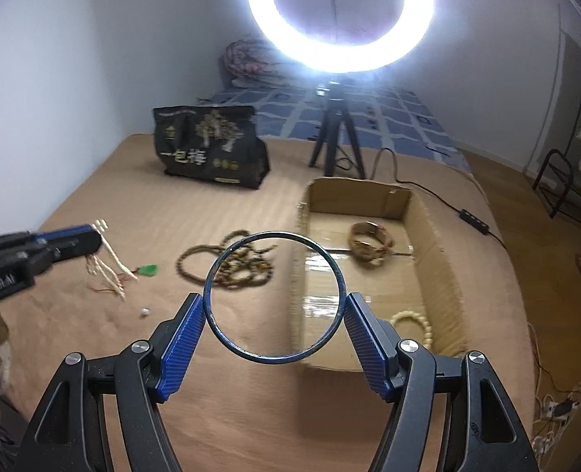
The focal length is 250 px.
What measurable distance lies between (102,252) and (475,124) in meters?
2.006

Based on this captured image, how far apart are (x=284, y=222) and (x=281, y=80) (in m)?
0.924

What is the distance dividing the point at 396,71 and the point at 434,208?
1278 millimetres

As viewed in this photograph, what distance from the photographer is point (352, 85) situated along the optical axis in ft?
3.162

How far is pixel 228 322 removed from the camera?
0.267m

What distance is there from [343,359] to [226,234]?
23.7 centimetres

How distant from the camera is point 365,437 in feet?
0.583

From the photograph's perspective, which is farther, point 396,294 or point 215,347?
point 396,294

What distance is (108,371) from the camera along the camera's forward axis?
0.058m

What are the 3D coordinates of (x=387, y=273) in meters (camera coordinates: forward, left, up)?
(0.312, -0.129, -0.049)

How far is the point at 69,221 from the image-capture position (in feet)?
1.231

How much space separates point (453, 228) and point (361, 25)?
36.0 cm

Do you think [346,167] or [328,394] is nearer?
[328,394]

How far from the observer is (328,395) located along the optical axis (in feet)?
0.694

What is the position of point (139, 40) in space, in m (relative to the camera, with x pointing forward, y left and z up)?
(0.488, 0.458, 0.612)

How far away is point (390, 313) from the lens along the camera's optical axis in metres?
0.269

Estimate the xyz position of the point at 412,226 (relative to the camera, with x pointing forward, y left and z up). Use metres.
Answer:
(0.342, -0.182, 0.013)

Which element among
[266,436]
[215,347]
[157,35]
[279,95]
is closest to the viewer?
[266,436]

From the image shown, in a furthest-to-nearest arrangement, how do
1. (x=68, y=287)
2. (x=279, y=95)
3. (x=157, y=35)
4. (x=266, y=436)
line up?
(x=279, y=95)
(x=157, y=35)
(x=68, y=287)
(x=266, y=436)

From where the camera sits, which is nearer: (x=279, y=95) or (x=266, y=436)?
(x=266, y=436)

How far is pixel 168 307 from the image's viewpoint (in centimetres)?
27.4

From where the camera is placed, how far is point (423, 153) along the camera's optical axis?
0.596 meters

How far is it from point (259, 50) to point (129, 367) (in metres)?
1.207
